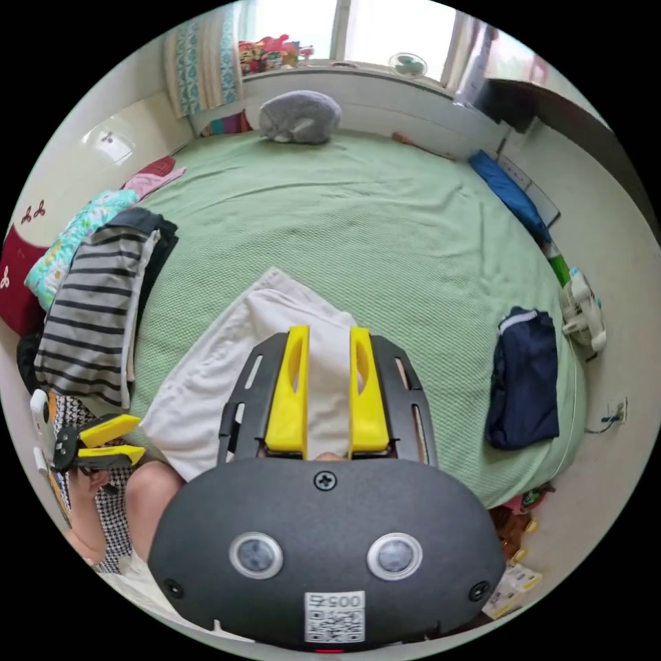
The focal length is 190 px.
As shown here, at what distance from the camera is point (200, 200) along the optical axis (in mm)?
467

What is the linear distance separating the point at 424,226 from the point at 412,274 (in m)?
0.197

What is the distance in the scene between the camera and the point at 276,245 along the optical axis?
391mm

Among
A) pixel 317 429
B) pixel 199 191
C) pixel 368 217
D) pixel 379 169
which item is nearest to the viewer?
pixel 317 429

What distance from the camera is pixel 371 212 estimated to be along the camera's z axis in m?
0.434

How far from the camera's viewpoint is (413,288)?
0.354 meters

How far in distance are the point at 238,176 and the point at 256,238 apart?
43.6 cm

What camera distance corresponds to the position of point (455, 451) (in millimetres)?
257

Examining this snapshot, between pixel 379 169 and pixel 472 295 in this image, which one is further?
pixel 379 169

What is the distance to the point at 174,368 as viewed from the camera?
294 millimetres

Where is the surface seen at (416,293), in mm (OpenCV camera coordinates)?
(164, -80, 350)

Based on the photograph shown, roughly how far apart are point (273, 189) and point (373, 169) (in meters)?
0.420

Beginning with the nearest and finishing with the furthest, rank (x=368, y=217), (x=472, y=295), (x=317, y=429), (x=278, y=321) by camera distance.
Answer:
(x=317, y=429) → (x=278, y=321) → (x=472, y=295) → (x=368, y=217)

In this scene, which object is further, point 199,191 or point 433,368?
point 199,191

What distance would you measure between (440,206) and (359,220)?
33.4cm

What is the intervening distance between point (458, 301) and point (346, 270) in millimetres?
244

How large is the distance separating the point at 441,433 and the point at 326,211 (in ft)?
1.755

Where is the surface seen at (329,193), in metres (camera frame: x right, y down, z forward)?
(-0.011, -0.416, 0.482)

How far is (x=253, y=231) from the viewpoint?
40.3 cm

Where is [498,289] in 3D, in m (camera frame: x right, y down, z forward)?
(0.435, -0.119, 0.388)

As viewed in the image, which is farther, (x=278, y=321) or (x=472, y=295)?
(x=472, y=295)

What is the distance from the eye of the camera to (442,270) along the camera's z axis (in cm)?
37.8

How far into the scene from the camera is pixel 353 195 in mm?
488
